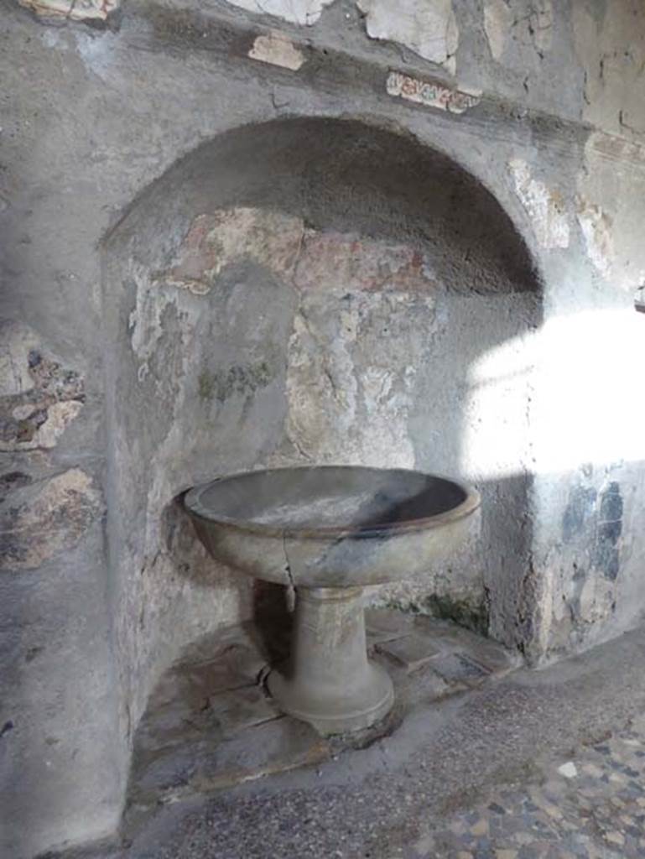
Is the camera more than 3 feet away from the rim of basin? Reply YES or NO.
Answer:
YES
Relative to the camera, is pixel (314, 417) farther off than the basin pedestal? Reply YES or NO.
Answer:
YES
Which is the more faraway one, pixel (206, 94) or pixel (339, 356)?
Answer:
pixel (339, 356)
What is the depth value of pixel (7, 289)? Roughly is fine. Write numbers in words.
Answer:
six feet
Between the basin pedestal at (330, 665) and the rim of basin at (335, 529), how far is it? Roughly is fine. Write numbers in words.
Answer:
two feet
